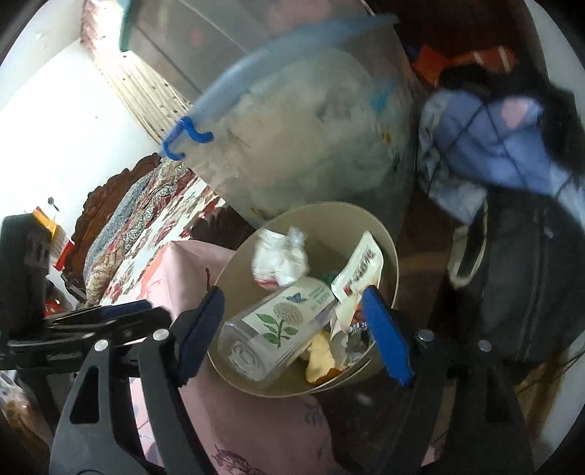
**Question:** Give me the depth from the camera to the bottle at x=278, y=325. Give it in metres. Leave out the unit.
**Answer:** 0.177

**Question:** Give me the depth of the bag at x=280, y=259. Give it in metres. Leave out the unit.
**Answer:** 0.252

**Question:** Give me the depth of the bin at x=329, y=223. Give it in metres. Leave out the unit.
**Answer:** 0.255

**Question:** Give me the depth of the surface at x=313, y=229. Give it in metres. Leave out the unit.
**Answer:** 0.276

